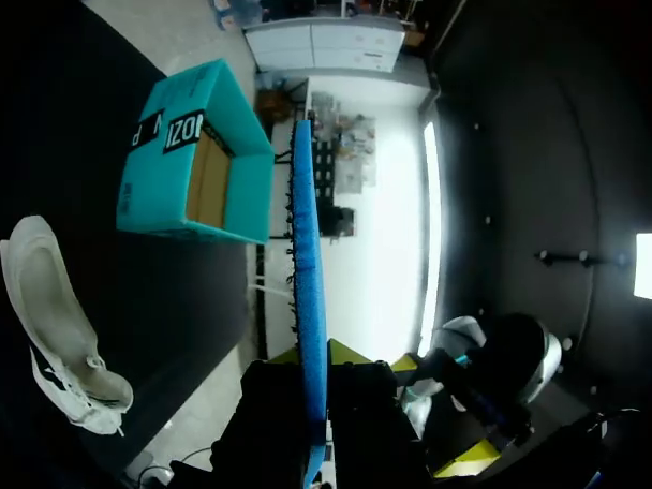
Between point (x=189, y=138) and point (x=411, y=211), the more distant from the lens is point (x=411, y=211).
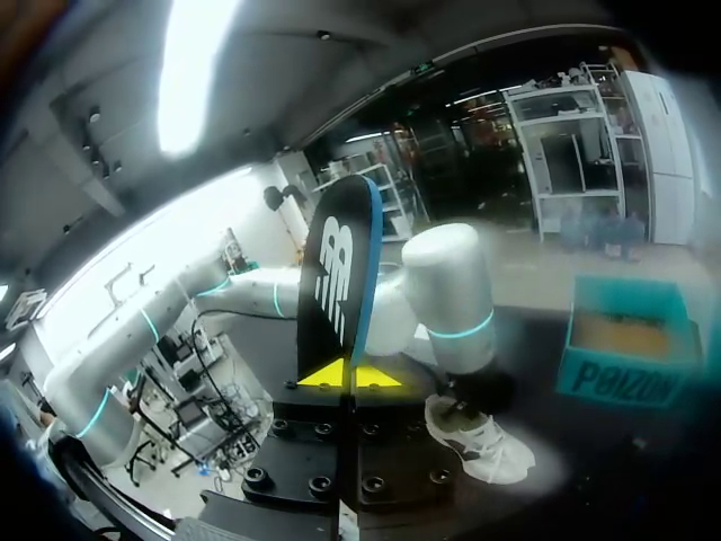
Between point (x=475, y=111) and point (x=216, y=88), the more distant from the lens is point (x=475, y=111).
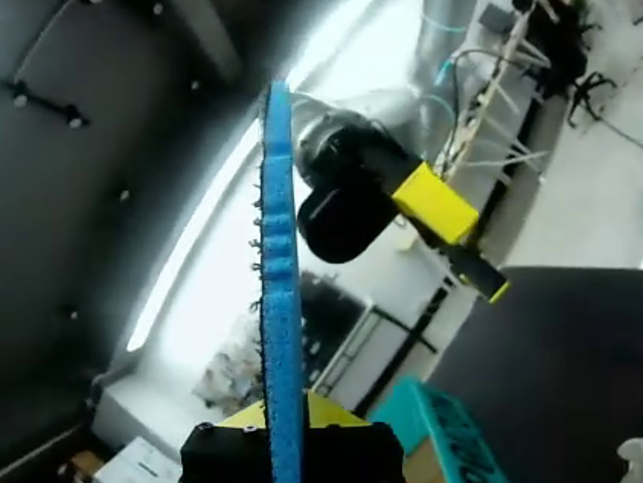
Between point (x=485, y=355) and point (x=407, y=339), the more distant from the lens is point (x=407, y=339).
